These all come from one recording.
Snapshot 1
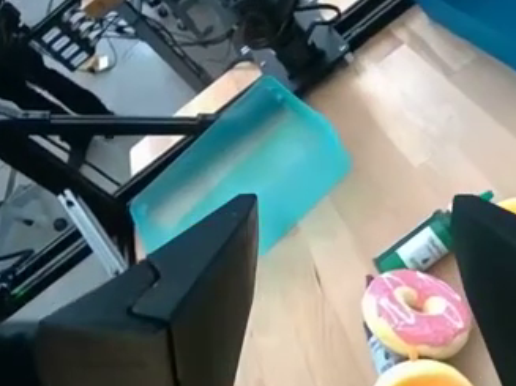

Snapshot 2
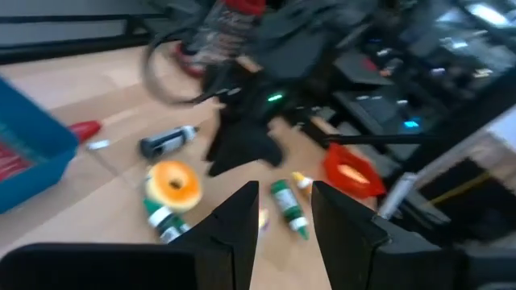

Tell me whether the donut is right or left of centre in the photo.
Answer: left
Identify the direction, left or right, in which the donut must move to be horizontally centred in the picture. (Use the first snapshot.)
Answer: left
